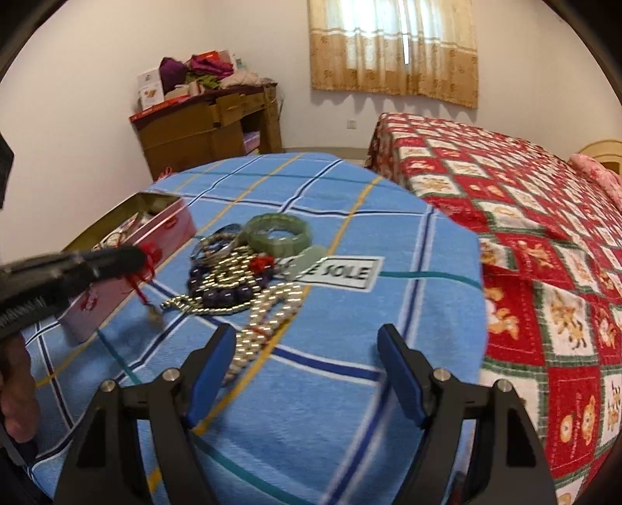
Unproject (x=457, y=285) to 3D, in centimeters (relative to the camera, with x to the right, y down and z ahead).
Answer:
(10.0, 1.3, 13.2)

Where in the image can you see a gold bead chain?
[233,272]

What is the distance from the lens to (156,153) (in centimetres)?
114.1

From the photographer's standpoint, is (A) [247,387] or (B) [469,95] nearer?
(A) [247,387]

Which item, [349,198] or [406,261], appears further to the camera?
[349,198]

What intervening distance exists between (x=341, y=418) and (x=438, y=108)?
7.721 feet

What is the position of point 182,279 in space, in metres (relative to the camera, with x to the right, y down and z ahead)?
(-0.113, 0.014, 0.202)

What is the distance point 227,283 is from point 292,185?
0.180 metres

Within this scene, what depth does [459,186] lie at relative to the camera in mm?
307

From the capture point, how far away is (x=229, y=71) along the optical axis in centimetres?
118.0

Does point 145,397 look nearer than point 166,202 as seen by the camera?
Yes

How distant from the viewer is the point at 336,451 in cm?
8.2

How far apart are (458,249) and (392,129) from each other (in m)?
0.698

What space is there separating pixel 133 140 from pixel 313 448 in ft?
5.409

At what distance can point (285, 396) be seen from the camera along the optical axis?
112 mm

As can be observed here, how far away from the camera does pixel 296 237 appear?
0.198 meters

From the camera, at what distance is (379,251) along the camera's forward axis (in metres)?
0.182

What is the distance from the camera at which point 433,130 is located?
669 millimetres
